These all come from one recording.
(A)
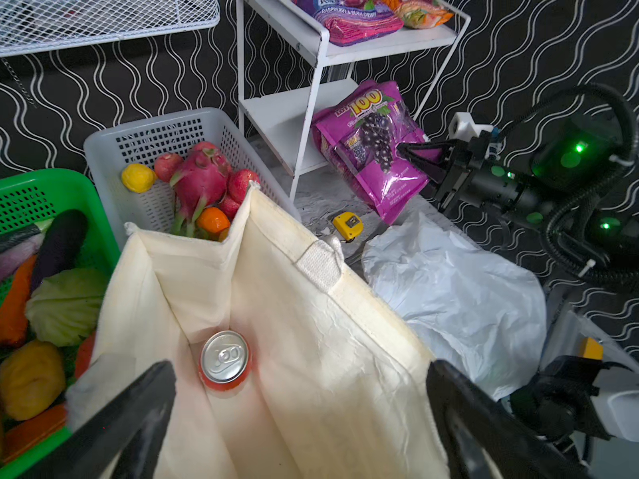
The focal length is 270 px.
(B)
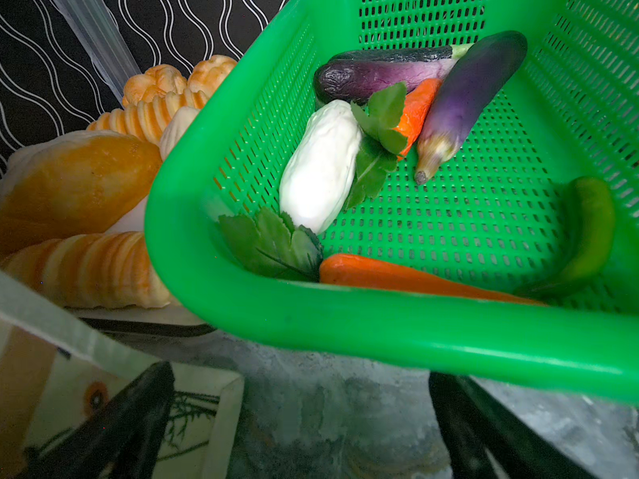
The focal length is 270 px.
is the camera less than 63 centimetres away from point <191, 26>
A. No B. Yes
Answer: B
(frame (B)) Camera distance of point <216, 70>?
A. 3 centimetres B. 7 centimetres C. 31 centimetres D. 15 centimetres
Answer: C
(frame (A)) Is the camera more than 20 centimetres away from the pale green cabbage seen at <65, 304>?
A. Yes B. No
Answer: A
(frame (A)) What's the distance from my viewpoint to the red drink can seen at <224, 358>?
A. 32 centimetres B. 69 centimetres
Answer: A
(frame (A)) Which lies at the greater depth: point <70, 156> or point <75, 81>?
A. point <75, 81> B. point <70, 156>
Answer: B
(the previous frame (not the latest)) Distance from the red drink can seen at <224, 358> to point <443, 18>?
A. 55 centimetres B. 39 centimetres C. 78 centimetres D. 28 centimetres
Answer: A
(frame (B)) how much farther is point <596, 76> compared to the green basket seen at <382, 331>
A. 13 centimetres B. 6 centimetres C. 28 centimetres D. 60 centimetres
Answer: A
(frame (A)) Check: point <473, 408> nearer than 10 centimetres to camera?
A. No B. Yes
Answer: B
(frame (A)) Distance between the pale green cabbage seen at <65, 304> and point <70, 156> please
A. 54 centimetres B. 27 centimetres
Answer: B
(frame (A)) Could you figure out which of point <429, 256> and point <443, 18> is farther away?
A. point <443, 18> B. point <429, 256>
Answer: B
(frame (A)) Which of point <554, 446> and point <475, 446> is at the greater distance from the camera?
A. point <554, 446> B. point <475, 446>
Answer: A
